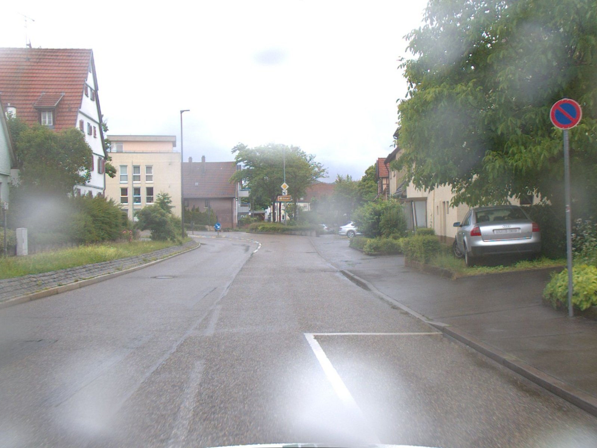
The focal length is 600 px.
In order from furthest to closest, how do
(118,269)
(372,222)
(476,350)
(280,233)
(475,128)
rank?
(280,233) > (372,222) > (118,269) > (475,128) > (476,350)

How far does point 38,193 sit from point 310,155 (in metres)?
36.5

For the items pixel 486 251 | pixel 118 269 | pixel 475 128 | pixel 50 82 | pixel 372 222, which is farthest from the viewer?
pixel 50 82

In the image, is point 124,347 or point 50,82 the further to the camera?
point 50,82

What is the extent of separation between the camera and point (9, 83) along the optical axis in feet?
133

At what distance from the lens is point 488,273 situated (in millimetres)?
13862

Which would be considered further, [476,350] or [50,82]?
[50,82]

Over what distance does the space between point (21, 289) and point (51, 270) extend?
204cm

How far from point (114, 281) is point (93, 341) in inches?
323

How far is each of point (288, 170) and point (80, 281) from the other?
46577 millimetres

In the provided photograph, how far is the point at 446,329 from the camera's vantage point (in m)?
8.57

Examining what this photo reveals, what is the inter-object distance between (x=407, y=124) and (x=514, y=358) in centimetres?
993

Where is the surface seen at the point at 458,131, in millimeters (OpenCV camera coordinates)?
(4066, -2237, 15297)

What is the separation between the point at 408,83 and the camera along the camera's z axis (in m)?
17.3

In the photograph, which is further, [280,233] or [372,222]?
[280,233]

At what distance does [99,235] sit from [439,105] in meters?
23.0

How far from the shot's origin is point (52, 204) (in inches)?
1126

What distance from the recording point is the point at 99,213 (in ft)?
106

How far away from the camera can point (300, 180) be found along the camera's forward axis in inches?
2646

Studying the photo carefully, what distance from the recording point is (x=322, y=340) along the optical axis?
26.3ft

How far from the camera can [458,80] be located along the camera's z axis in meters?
17.5

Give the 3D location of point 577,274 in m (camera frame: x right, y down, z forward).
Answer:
(4.17, 0.73, 9.00)

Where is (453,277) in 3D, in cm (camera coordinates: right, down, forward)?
(364, 120, 1414)
